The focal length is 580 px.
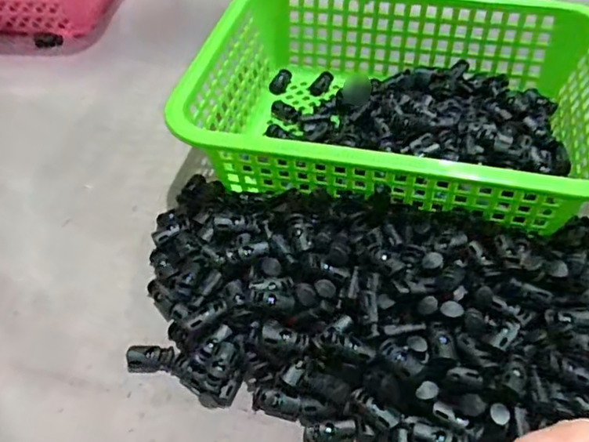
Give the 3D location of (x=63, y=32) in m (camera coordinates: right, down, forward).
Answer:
(-0.246, -0.200, 0.615)

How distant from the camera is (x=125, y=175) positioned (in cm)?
46.8

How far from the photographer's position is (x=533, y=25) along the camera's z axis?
47.5 cm

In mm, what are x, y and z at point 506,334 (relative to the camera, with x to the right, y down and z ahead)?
(116, 62, 317)

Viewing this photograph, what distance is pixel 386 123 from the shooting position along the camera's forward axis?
444 mm

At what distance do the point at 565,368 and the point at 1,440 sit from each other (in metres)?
0.312

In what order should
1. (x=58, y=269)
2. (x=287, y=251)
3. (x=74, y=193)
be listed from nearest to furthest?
(x=287, y=251)
(x=58, y=269)
(x=74, y=193)

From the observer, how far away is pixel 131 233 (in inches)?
16.70

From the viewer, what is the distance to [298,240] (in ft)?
1.181

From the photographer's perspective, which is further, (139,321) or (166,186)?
(166,186)

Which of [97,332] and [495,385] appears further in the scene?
[97,332]

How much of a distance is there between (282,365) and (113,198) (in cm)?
20.6

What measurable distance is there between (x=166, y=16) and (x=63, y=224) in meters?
0.316

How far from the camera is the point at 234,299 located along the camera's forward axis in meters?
0.345

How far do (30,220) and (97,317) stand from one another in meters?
0.109

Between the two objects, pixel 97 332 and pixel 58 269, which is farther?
pixel 58 269

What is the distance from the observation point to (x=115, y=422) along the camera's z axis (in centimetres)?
32.6

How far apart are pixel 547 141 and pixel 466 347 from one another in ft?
0.632

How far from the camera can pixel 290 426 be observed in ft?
1.050

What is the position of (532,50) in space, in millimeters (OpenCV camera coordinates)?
(200, -143, 486)

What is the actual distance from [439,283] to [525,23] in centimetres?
27.0

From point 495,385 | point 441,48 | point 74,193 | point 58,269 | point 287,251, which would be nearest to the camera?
point 495,385

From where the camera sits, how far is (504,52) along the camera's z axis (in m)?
0.492
